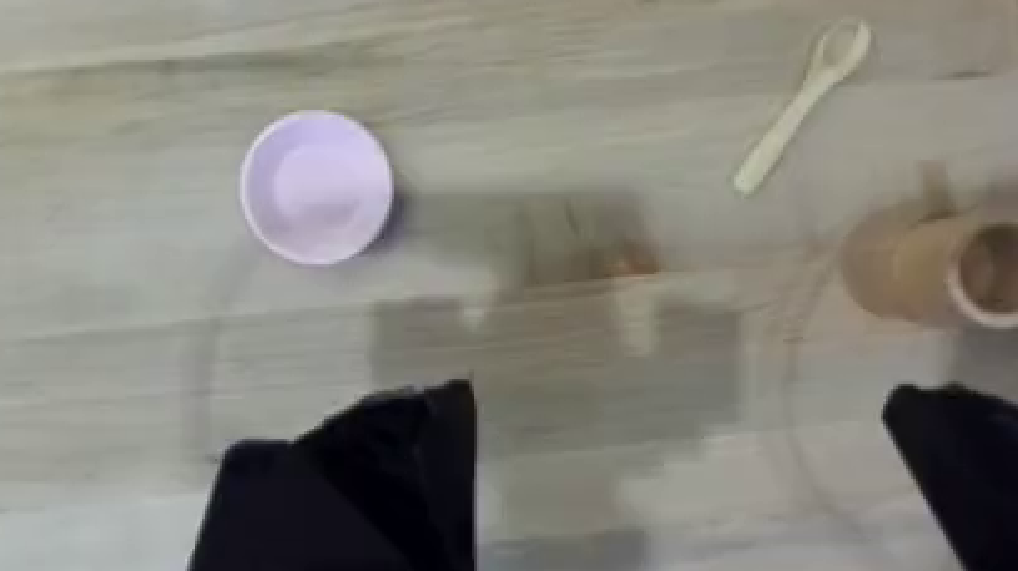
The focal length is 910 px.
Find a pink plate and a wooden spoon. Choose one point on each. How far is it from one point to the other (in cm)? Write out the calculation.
Pink plate: pixel (313, 188), depth ≈ 47.5 cm
Wooden spoon: pixel (802, 103), depth ≈ 48.7 cm
Offset across the image ≈ 26.4 cm
Depth offset = 48.7 - 47.5 = 1.2 cm
Total distance = sqrt(offset across the image^2 + depth offset^2) = sqrt(26.4^2 + 1.2^2) = 26.4 cm
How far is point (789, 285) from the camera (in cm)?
49.1
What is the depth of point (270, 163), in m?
0.472
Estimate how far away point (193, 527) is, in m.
0.486
